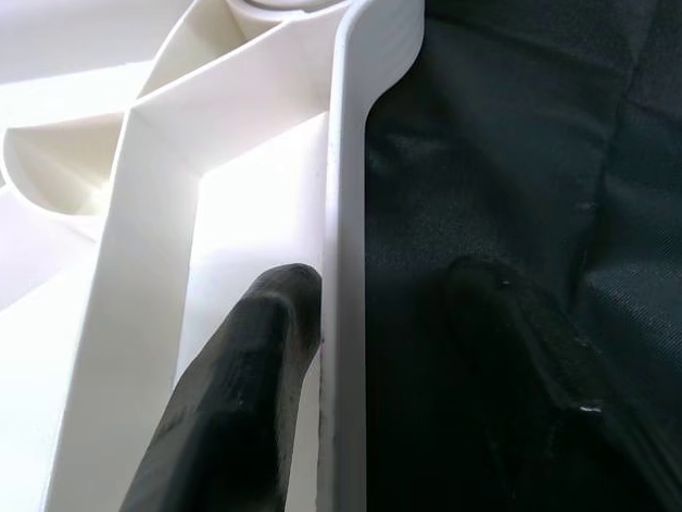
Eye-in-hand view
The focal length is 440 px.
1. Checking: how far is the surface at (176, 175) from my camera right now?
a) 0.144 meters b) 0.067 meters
a
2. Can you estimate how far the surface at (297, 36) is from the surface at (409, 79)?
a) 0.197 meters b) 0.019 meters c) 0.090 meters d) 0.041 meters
d
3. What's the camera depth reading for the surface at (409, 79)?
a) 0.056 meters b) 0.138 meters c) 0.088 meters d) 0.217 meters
b
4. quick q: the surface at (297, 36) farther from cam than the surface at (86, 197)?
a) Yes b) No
b
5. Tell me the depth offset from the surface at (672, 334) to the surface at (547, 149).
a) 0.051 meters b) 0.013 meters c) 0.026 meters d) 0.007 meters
c
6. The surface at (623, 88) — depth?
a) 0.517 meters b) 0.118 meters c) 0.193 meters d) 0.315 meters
b
